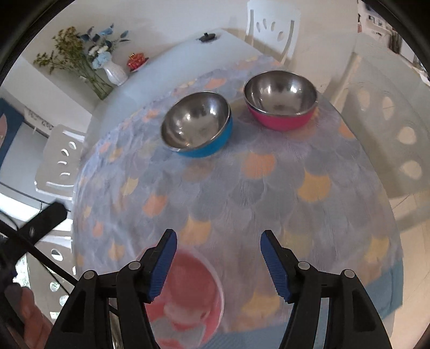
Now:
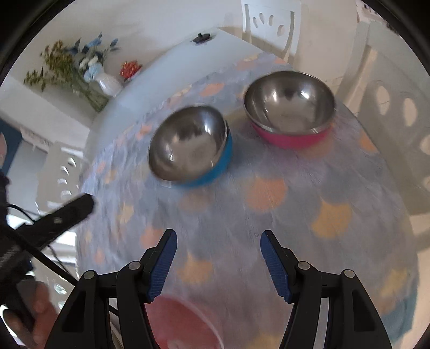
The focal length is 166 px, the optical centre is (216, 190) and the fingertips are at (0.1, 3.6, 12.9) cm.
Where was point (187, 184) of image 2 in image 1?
[192, 155]
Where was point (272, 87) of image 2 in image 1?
[267, 82]
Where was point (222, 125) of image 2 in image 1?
[225, 108]
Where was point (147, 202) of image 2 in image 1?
[152, 173]
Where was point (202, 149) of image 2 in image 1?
[207, 128]
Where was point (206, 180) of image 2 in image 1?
[209, 153]
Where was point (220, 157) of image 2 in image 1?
[222, 133]
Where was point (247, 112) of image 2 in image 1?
[246, 100]
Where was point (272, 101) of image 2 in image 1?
[267, 93]
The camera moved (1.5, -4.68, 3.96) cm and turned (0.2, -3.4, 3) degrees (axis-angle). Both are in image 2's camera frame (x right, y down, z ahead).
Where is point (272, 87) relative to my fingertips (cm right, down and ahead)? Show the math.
Match in image 1: (267, 82)
Lens distortion: too large to triangulate
Depth by eye ~ 18.9 cm
Right of the camera ~ 7.8 cm
Down from the camera ~ -14.3 cm
From the fingertips = (right, down, depth) - fingertips = (7.8, -14.3, 18.9) - (0.1, 3.6, 12.9) = (7.7, -17.9, 6.0) cm
Is that point where the fingertips would close? no
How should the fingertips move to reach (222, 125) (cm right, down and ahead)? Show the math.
Match in image 1: (225, 108)
Lens distortion: too large to triangulate
Depth by eye ~ 18.9 cm
Right of the camera ~ 0.8 cm
Down from the camera ~ -7.9 cm
From the fingertips = (right, down, depth) - fingertips = (0.8, -7.9, 18.9) - (0.1, 3.6, 12.9) = (0.7, -11.5, 6.0) cm
Is that point where the fingertips would close? no
